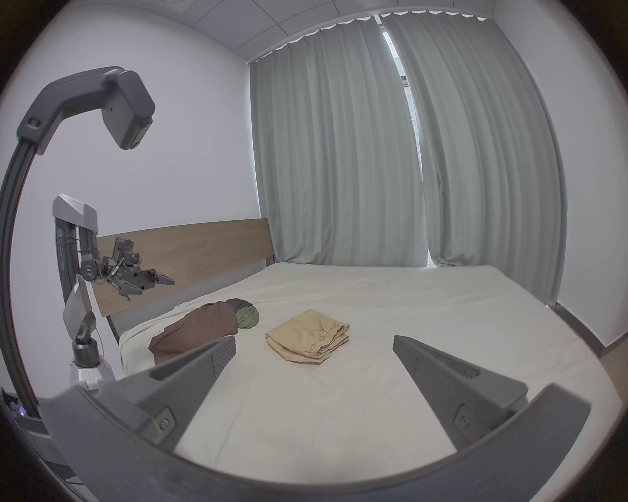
What's the camera's distance to the spot at (265, 269) in feet? Reply in plain English.

Roughly 5.1 feet from the viewpoint.

What's the camera depth reading for the spot at (402, 237) in feet? Reply in plain English.

4.2 feet from the camera.

am i right that the spot at (204, 382) is further from camera than the spot at (314, 286)
Write 1 for yes and 0 for no.

0

How far apart are the spot at (172, 166) and the spot at (238, 250) in real space, point to point in feet? Reply in plain English.

Approximately 2.7 feet.

I need to know: is the spot at (235, 225) over 5.9 feet from the camera? Write 1 for yes and 0 for no.

0

The spot at (172, 166) is how far from the camera in feet? Reply in plain English.

The camera is 2.9 feet from the spot at (172, 166).

Tell me the distance from the viewpoint to the spot at (238, 250). Give it in feet. Reply in plain English.

4.5 feet, roughly.

